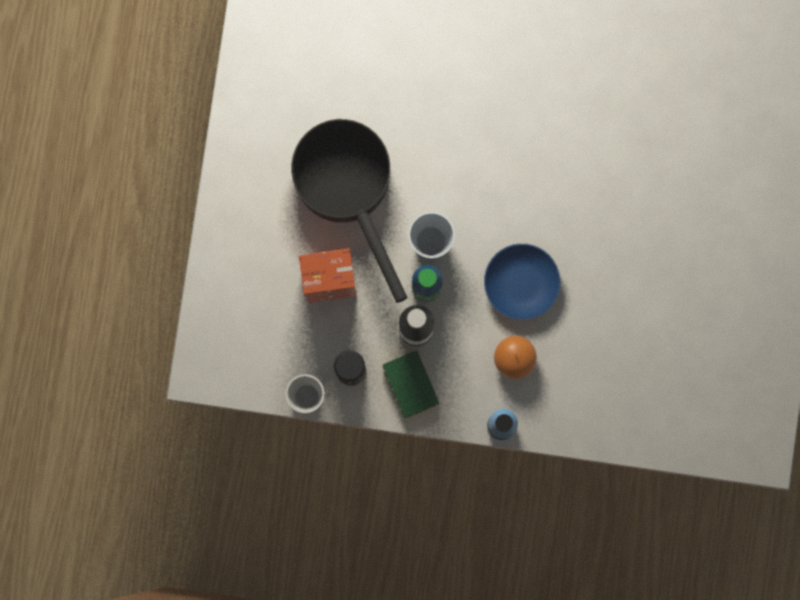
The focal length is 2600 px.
The bottle at (416,325) and the pot at (346,181) are 1.2 ft apart.
Checking the spot at pixel (102,96) against the cup at (305,393), the one with less depth is the cup at (305,393).
Of the bottle at (416,325) and the spot at pixel (203,112), the camera is farther from the spot at pixel (203,112).
The distance from the camera to the spot at pixel (537,189) is 14.8 ft.
The depth at the pot at (346,181) is 14.8 ft.
